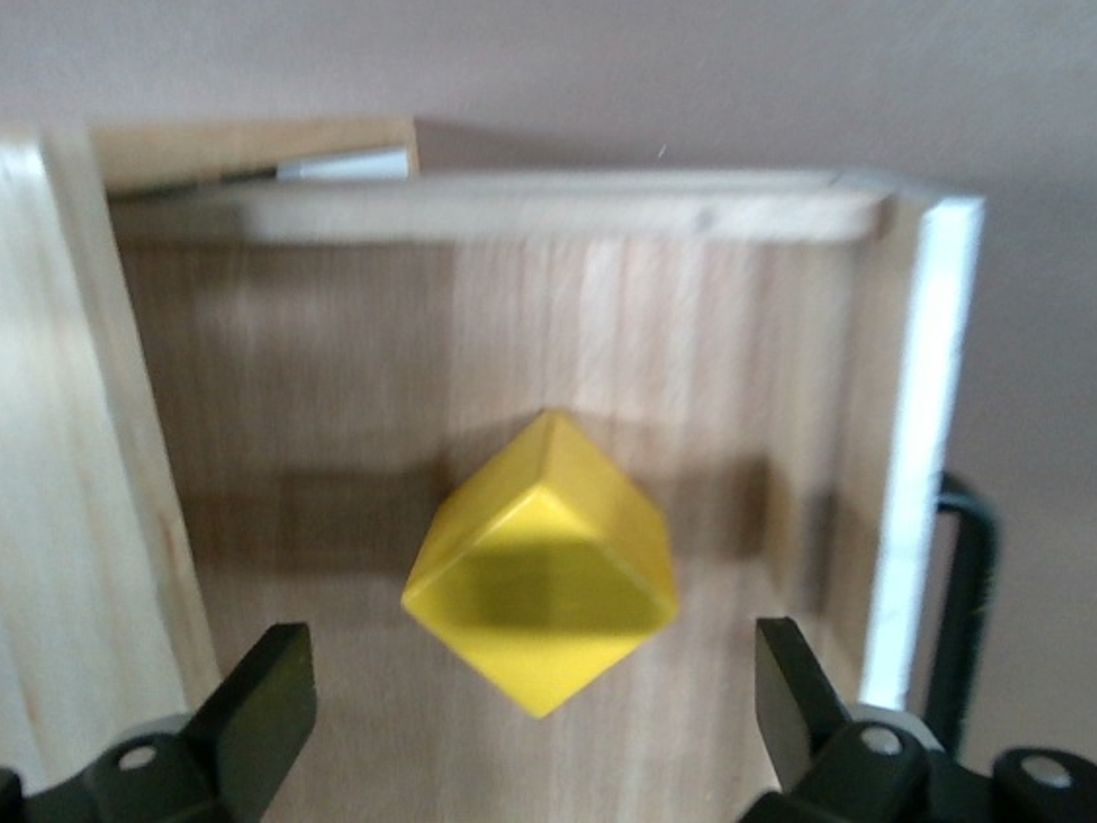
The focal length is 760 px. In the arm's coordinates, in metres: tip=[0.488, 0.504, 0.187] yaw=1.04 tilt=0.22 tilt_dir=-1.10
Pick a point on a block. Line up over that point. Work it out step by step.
Block: at (539, 559)
Spot straight below the gripper: (541, 607)
Error right in the picture ≈ -0.001 m
Error up in the picture ≈ 0.013 m
Picture right, in the arm's axes = (cos(yaw), sin(yaw)) = (cos(1.04), sin(1.04)) = (0.506, 0.862)
Picture up, in the arm's axes = (-sin(yaw), cos(yaw)) = (-0.862, 0.506)
Move = error right · picture right + error up · picture up = -0.001 · (0.506, 0.862) + 0.013 · (-0.862, 0.506) = (-0.012, 0.006) m
New position = tip + move = (0.488, 0.504) + (-0.012, 0.006) = (0.476, 0.510) m
Length of the move = √((-0.012)² + 0.006²) = 0.013 m
Lined up before moving (within 0.02 m)? 0.013 < 0.02, so yes
